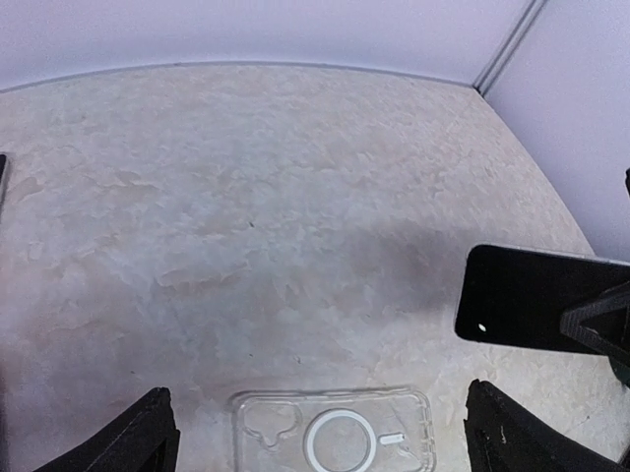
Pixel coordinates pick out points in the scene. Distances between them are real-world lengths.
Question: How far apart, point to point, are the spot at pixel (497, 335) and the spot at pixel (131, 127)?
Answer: 39.8 cm

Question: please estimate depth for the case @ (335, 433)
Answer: 22.9 cm

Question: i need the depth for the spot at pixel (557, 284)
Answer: 19.2 cm

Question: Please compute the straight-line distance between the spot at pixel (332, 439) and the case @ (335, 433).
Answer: 0.5 cm

